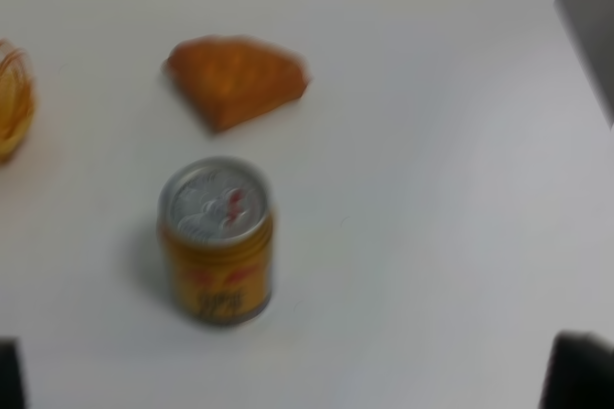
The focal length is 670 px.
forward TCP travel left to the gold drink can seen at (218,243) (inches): 8.5
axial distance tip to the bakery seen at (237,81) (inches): 15.7
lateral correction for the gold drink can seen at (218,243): left
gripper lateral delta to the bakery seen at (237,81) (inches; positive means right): -0.8
